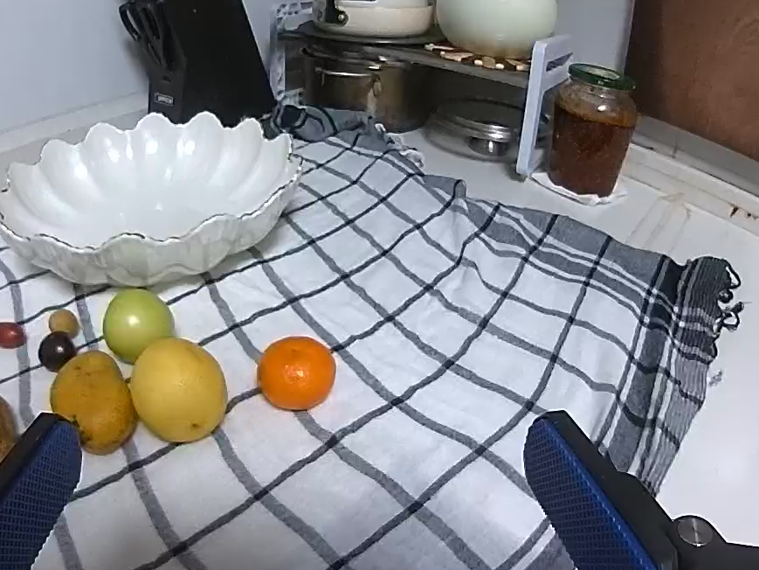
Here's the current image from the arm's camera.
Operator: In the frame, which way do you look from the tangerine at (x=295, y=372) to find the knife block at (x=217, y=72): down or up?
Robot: up
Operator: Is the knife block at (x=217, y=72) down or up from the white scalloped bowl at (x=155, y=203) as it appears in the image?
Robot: up
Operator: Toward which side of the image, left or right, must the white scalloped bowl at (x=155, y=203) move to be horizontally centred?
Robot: right
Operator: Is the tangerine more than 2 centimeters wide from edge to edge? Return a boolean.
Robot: true
